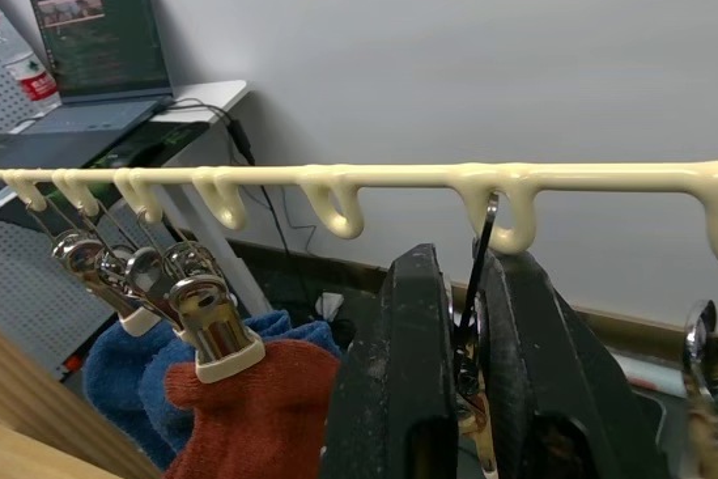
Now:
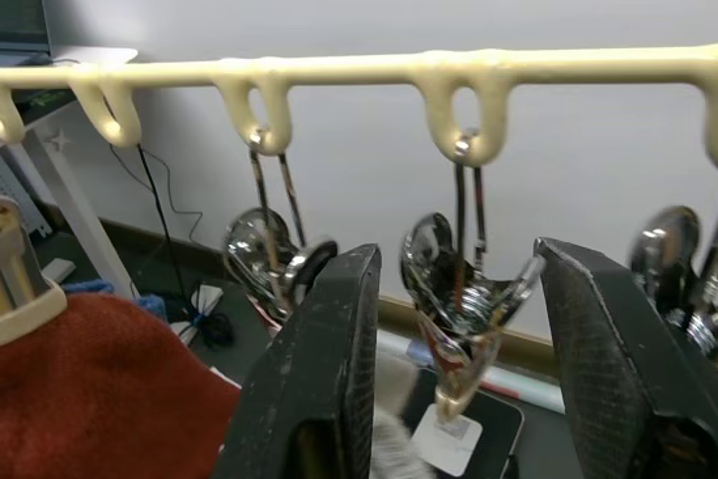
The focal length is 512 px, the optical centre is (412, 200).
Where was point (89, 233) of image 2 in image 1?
[220, 254]
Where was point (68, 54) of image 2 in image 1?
[188, 93]
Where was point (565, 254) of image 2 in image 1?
on the gripper
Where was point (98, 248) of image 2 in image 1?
[231, 267]
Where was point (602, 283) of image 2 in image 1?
on the gripper
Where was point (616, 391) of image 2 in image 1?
on the gripper
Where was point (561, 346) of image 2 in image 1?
on the gripper
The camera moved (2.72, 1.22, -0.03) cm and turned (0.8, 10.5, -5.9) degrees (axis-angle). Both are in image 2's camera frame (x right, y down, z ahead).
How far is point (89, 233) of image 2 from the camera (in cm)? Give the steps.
Match in image 1: (220, 254)
Lens distortion: small
Without the rotation = (220, 254) rotated by (-0.8, -10.5, 5.9) degrees = (98, 240)
Disparity in x = 98 − 89 = 9 px, too small to triangulate
Estimated depth ≈ 95.1 cm
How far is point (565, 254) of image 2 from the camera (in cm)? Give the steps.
Match in image 1: it moves with the camera, so can't triangulate
Estimated depth ≈ 8.9 cm
